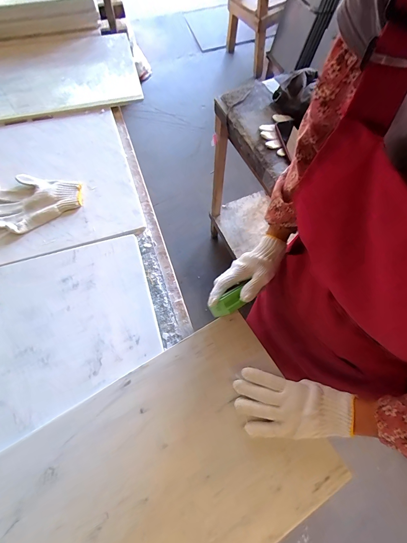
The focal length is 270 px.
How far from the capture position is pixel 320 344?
419mm

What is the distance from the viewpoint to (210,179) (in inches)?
72.87

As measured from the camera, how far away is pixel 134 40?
2.228 m

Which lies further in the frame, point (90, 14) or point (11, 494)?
point (90, 14)

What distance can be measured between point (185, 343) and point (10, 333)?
1.023ft

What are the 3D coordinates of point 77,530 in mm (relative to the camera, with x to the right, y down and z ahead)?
(-172, 352, 348)

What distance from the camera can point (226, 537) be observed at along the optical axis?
0.345 meters

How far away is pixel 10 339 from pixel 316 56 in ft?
6.736

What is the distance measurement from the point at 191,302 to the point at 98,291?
0.888 metres

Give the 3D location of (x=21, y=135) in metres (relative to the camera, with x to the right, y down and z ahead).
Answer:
(-0.453, -0.336, 0.715)

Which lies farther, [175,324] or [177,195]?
[177,195]

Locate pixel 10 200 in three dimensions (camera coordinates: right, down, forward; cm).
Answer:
(-41.5, -14.9, 60.8)

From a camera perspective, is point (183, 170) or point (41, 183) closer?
point (41, 183)

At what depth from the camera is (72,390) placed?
43.3 cm

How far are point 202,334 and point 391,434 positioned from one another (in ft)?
0.956

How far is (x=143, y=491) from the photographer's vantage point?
0.368 metres

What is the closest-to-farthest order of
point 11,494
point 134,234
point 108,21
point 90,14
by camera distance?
point 11,494, point 134,234, point 90,14, point 108,21

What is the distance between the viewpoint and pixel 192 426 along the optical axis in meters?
0.406

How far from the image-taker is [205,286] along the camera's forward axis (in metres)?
1.464

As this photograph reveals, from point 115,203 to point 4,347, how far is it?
13.71 inches

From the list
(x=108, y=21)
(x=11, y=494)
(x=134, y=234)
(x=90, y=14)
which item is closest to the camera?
(x=11, y=494)

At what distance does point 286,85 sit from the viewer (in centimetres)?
82.8

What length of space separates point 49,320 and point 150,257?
0.718 feet
